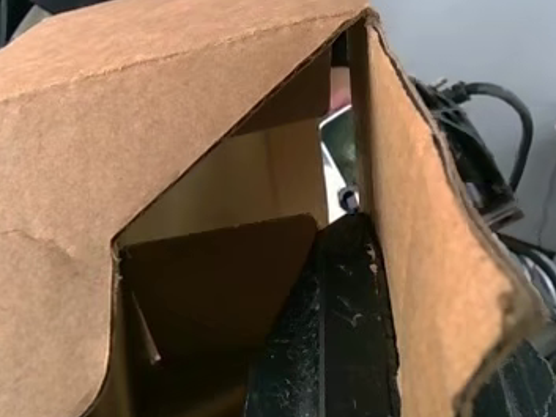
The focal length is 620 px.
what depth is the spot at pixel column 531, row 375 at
The spot at pixel column 531, row 375 is at a depth of 2.6 inches.

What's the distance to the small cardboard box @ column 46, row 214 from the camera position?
The small cardboard box @ column 46, row 214 appears at a camera distance of 2.8 inches.

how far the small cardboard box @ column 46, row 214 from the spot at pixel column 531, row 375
The real-world distance between the small cardboard box @ column 46, row 214 and the spot at pixel column 531, row 375 is approximately 2.2 inches.

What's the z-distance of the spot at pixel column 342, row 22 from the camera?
The spot at pixel column 342, row 22 has a depth from the camera of 2.8 inches.

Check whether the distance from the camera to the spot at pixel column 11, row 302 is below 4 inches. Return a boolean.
true

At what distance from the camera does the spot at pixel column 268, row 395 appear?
The spot at pixel column 268, row 395 is at a depth of 2.4 inches.

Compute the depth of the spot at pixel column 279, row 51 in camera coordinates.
The range from the camera to the spot at pixel column 279, row 51 is 2.8 inches.

